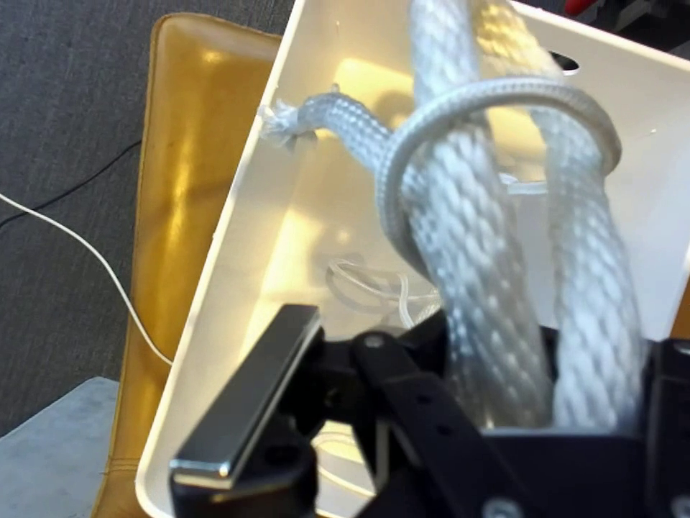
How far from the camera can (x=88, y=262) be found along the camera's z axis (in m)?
1.18

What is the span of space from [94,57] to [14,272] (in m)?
0.49

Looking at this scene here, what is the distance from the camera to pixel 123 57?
1191mm

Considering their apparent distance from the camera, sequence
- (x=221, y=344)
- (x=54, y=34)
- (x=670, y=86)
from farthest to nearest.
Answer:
(x=54, y=34) → (x=221, y=344) → (x=670, y=86)

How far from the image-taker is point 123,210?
118.9 centimetres

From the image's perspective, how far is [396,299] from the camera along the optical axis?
0.47 metres

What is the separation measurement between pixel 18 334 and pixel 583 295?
1301mm

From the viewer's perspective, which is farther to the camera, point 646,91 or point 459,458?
point 646,91

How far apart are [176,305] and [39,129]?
0.94m

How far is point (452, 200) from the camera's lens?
0.13 meters

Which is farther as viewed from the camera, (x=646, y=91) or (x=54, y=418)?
(x=54, y=418)

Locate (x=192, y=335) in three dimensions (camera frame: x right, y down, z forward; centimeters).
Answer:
(-9.6, 4.8, 34.0)

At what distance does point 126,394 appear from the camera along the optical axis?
46.0 cm

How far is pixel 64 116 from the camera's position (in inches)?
46.69

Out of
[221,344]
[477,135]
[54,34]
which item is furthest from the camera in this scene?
[54,34]

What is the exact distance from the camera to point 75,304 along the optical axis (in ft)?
3.87

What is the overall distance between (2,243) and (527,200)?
1.13m

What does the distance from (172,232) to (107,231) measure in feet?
2.68

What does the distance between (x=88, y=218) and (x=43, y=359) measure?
1.042 ft

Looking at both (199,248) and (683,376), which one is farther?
(199,248)

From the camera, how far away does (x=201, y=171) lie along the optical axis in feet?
1.54

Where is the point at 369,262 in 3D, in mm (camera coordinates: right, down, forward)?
(23, 4, 473)

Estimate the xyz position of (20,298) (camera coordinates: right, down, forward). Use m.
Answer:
(-0.690, 0.084, 1.172)
